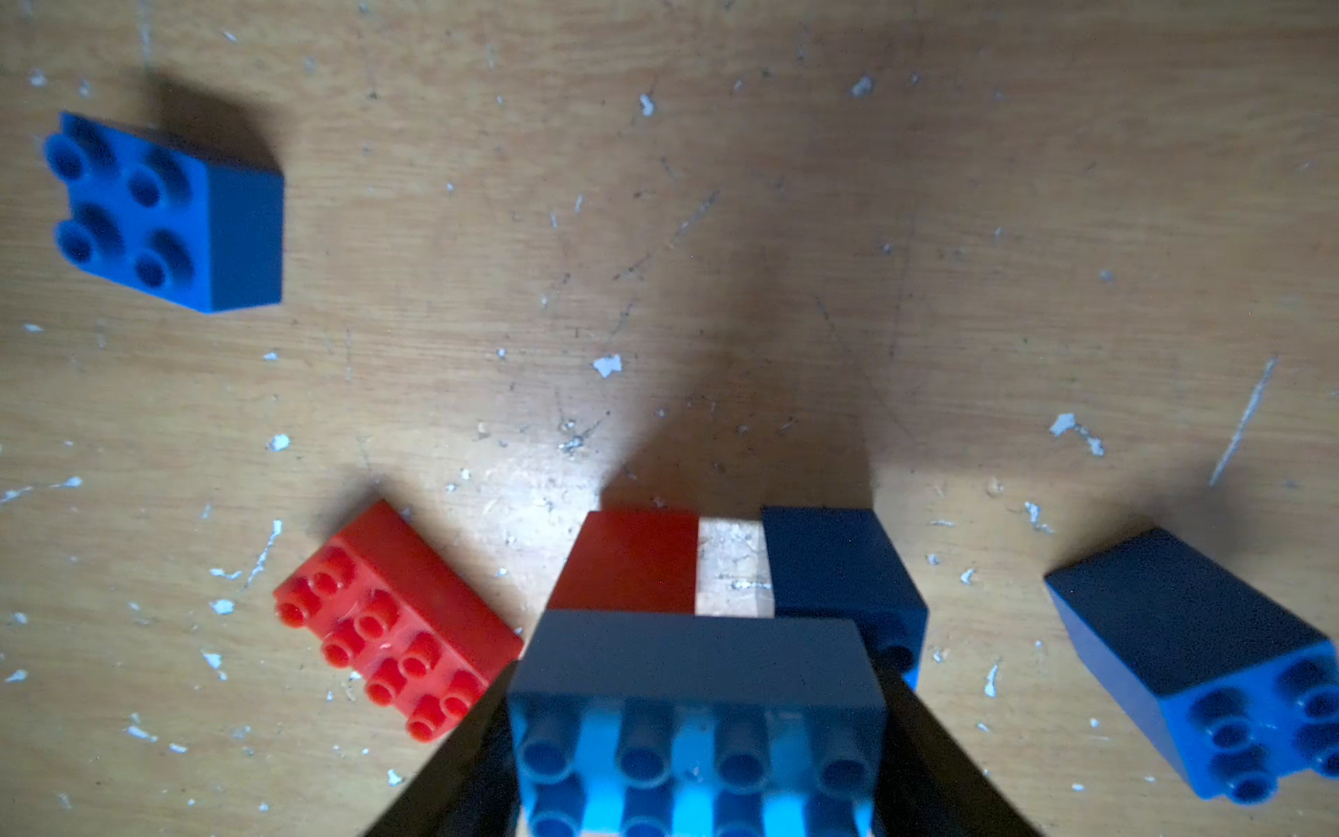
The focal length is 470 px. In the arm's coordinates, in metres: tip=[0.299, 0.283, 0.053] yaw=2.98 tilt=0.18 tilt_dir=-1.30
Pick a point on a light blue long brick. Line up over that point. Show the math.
Light blue long brick: pixel (696, 653)
Spot straight below the gripper: (679, 683)
Error right in the picture: about 0.004 m
Error up in the picture: about 0.021 m
Picture right, in the arm's axes = (cos(yaw), sin(yaw)) = (cos(2.98), sin(2.98)) = (-0.987, 0.161)
Picture up, in the arm's axes = (-sin(yaw), cos(yaw)) = (-0.161, -0.987)
Move = error right * picture right + error up * picture up = 0.004 * (-0.987, 0.161) + 0.021 * (-0.161, -0.987) = (-0.007, -0.020) m
Target = tip + move = (0.299, 0.283) + (-0.007, -0.020) = (0.292, 0.263) m
Length of the move = sqrt((-0.007)^2 + (-0.020)^2) = 0.021 m
Lined up before the move (within 0.02 m)? 0.021 >= 0.02, so no
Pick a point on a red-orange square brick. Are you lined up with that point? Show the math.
Red-orange square brick: pixel (628, 562)
Spot straight below the gripper: (679, 683)
Error right in the picture: about -0.014 m
Error up in the picture: about 0.012 m
Picture right, in the arm's axes = (cos(yaw), sin(yaw)) = (cos(2.98), sin(2.98)) = (-0.987, 0.161)
Picture up, in the arm's axes = (-sin(yaw), cos(yaw)) = (-0.161, -0.987)
Move = error right * picture right + error up * picture up = -0.014 * (-0.987, 0.161) + 0.012 * (-0.161, -0.987) = (0.012, -0.014) m
Target = tip + move = (0.299, 0.283) + (0.012, -0.014) = (0.311, 0.269) m
Length of the move = sqrt(0.012^2 + (-0.014)^2) = 0.018 m
Lined up (within 0.02 m)? 0.018 < 0.02, so yes
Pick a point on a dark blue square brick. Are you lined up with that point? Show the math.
Dark blue square brick: pixel (833, 565)
Spot straight below the gripper: (679, 683)
Error right in the picture: about 0.033 m
Error up in the picture: about 0.016 m
Picture right, in the arm's axes = (cos(yaw), sin(yaw)) = (cos(2.98), sin(2.98)) = (-0.987, 0.161)
Picture up, in the arm's axes = (-sin(yaw), cos(yaw)) = (-0.161, -0.987)
Move = error right * picture right + error up * picture up = 0.033 * (-0.987, 0.161) + 0.016 * (-0.161, -0.987) = (-0.035, -0.010) m
Target = tip + move = (0.299, 0.283) + (-0.035, -0.010) = (0.264, 0.273) m
Length of the move = sqrt((-0.035)^2 + (-0.010)^2) = 0.036 m
Lined up (within 0.02 m)? 0.036 >= 0.02, so no
